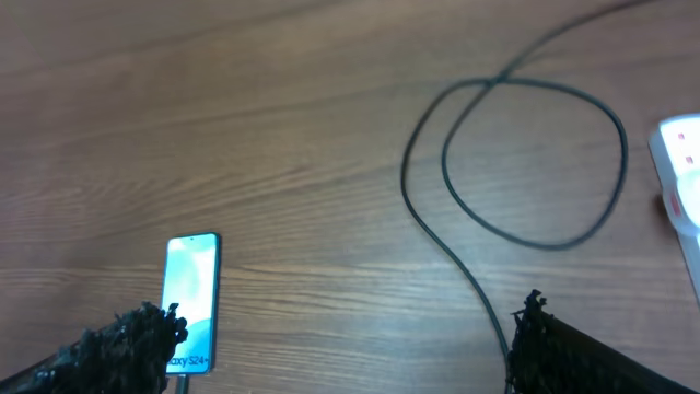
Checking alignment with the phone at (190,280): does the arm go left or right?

Confirmed: left.

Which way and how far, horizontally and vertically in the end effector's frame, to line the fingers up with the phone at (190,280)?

The gripper should go 189 mm to the left and 198 mm down.

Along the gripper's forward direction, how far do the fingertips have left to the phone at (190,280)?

270 mm in the pointing direction.

